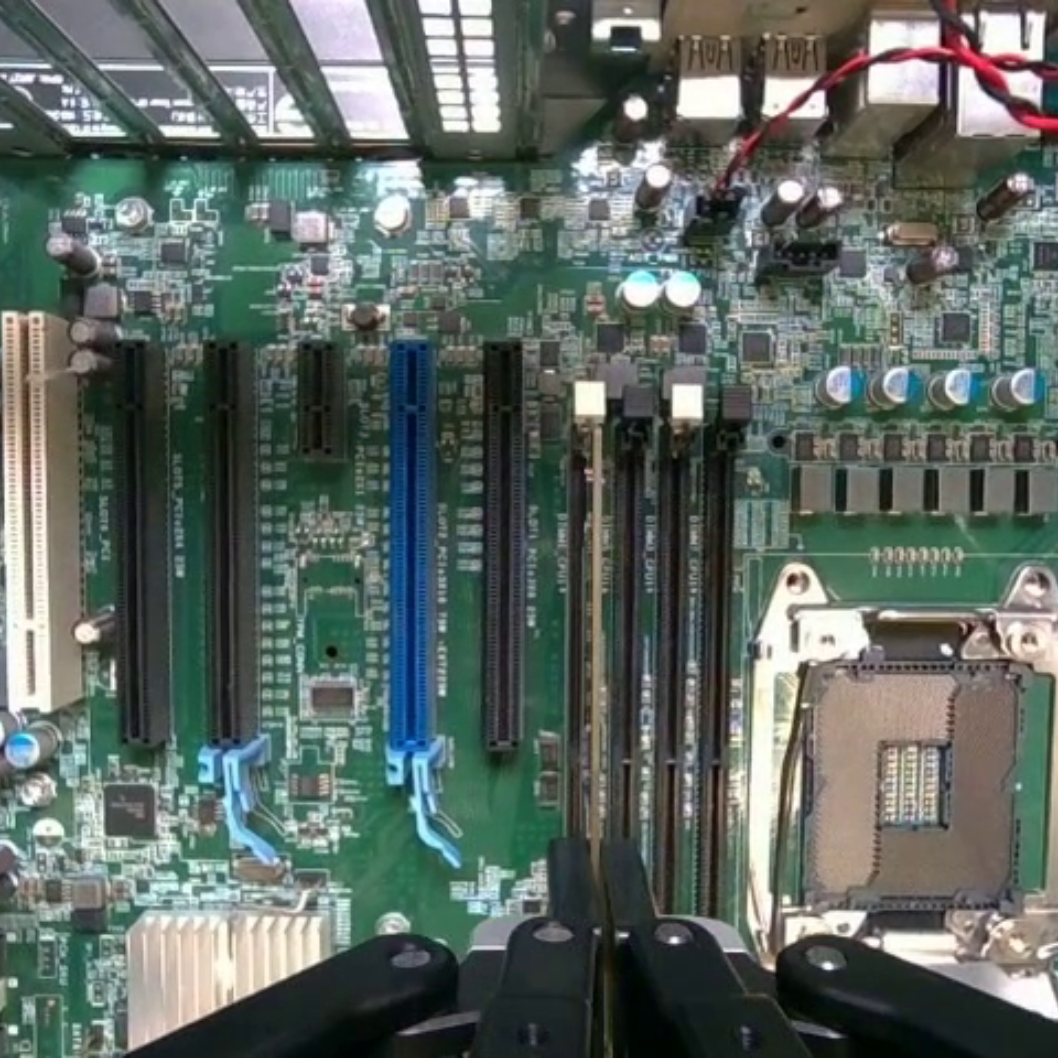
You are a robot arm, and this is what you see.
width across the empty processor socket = 4.8 centimeters.
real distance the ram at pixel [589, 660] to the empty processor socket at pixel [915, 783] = 8.3 centimeters.
